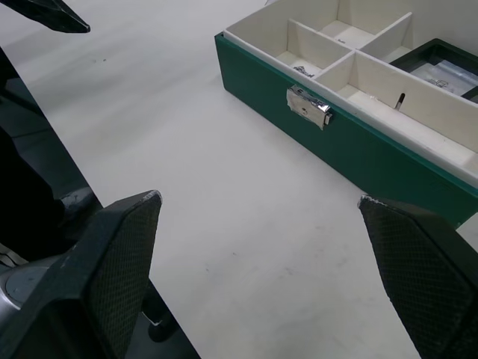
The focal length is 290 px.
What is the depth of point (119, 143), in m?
0.270
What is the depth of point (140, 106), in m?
0.296
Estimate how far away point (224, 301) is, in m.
0.182
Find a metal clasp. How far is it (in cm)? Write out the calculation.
Pixel: (308, 106)
Edges: (302, 116), (313, 97)
Apparent size = sqrt((313 - 302)^2 + (116 - 97)^2) = 22 px
True size: about 1.5 cm
Depth = focal length * true size / apparent size = 290 * 1.5 / 22 = 19.8 cm
